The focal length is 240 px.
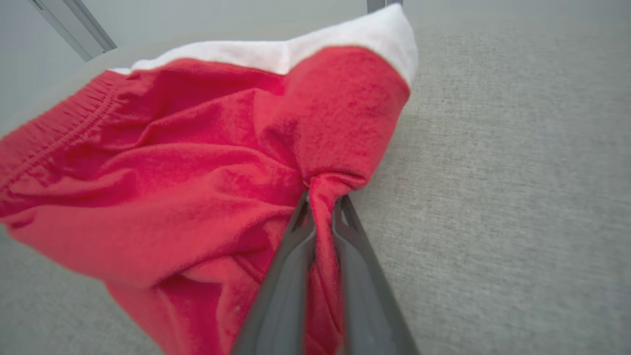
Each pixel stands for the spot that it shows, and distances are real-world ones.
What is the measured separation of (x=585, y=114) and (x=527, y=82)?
35 mm

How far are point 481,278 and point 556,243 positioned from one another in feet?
0.11

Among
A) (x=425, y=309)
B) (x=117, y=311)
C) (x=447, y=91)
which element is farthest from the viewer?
(x=447, y=91)

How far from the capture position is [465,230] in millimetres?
97

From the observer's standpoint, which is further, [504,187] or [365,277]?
[504,187]

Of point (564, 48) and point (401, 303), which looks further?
point (564, 48)

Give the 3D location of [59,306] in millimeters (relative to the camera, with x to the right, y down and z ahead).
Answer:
(-135, 69, 121)

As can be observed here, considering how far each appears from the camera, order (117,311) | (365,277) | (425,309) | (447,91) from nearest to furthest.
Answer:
(365,277)
(425,309)
(117,311)
(447,91)

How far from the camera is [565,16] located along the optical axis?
18.3 centimetres

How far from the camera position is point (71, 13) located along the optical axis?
79.6cm

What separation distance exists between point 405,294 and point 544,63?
17.0cm

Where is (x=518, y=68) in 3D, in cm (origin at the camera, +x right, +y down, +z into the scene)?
(12.8, -6.8, 14.9)

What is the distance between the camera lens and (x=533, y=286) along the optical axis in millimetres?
82

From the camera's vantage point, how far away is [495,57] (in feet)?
0.52

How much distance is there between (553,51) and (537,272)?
159 millimetres

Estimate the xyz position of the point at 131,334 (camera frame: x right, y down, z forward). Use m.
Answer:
(-0.082, 0.070, 0.104)

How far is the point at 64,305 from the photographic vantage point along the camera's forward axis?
0.12 metres

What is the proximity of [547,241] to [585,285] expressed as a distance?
0.057ft

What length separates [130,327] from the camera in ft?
0.35

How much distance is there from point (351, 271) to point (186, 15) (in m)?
0.89

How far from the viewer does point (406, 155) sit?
124mm

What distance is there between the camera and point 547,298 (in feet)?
0.26

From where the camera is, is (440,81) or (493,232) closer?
(493,232)
